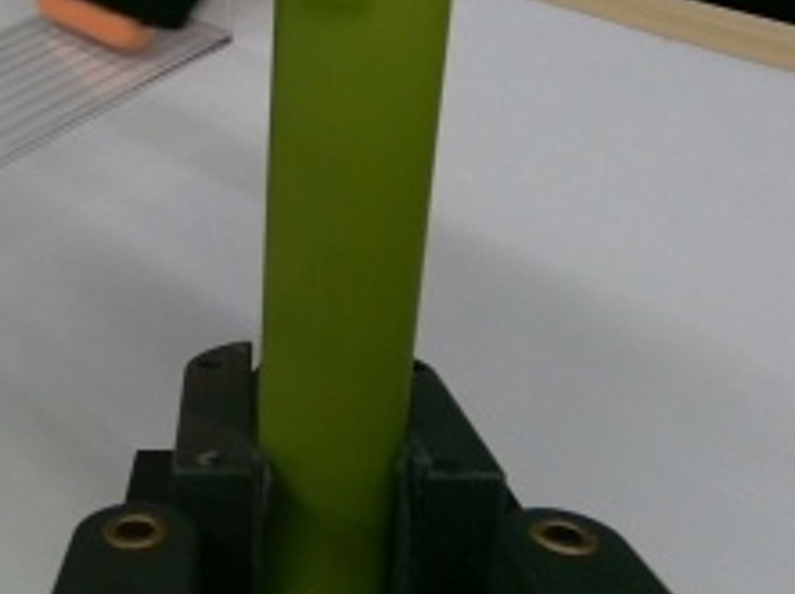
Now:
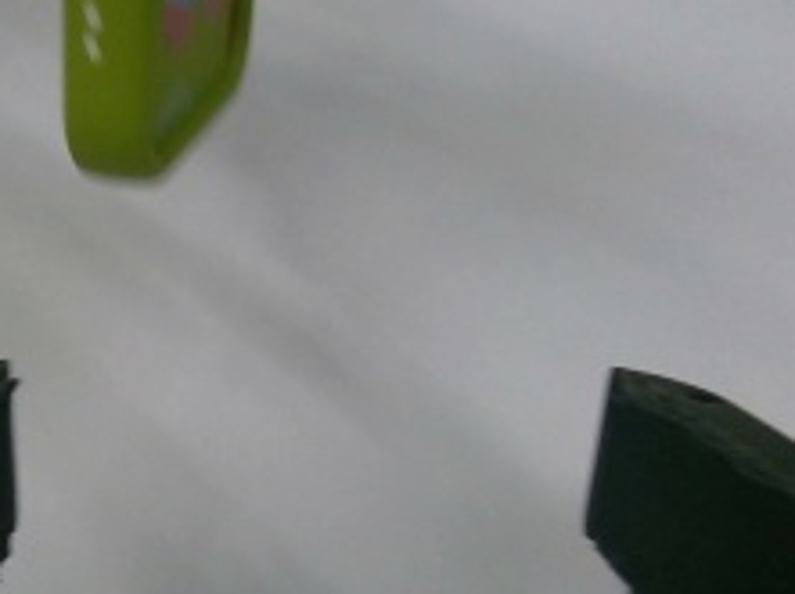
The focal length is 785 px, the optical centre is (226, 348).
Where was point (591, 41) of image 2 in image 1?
[641, 211]
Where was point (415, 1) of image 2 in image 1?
[451, 167]
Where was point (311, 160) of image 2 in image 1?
hidden
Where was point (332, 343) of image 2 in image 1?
hidden
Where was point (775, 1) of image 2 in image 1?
out of view
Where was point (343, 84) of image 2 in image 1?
hidden
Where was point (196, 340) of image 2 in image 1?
hidden
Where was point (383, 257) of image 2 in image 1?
hidden
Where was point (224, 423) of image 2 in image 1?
out of view
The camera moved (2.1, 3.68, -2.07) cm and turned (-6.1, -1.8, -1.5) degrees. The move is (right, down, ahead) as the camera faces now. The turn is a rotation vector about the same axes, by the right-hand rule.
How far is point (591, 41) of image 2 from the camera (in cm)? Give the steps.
Same point in image 1: (641, 211)
Lens distortion: small
Without the rotation = (641, 211) rotated by (6.1, 1.8, 1.5) degrees = (688, 131)
Disparity in x = 688 - 591 = 97 px
Pixels from centre = 688 - 226 = 462 px
Depth = (focal length * move right - pixels from centre * move ahead) / disparity = (785 * 2.1 - 462 * (-2.07)) / 97 = (1648.5 - (-956.34)) / 97 = 2604.84 / 97 = 26.9 cm
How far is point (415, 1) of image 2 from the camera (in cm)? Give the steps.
Same point in image 1: (451, 167)
Lens distortion: small
Without the rotation = (451, 167) rotated by (6.1, 1.8, 1.5) degrees = (491, 81)
Disparity in y = 81 - 1 = 80 px
Pixels from centre = 81 - 348 = -267 px
Depth = (focal length * move down - pixels from centre * move ahead) / disparity = (785 * 3.68 - (-267) * (-2.07)) / 80 = (2888.8 - 552.69) / 80 = 2336.11 / 80 = 29.2 cm
